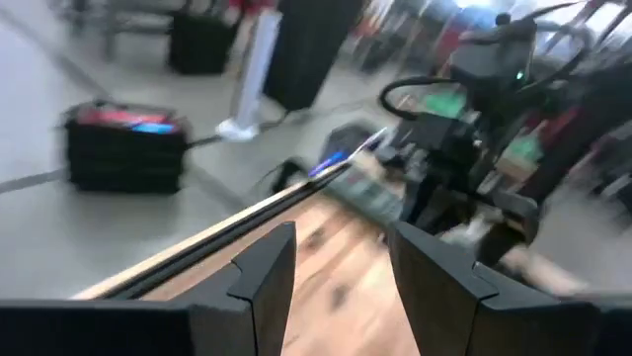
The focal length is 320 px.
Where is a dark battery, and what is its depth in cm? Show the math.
Location: (125, 137)
Opposite edges: (122, 192), (127, 104)
Apparent span = √((127 − 122)² + (192 − 104)²) = 88 px
True span ≈ 44.5 cm
Depth = focal length × true span / apparent span = 320 × 44.5 / 88 = 161.8 cm
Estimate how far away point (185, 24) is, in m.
2.917
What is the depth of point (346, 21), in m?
3.054
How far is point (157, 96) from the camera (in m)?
2.668
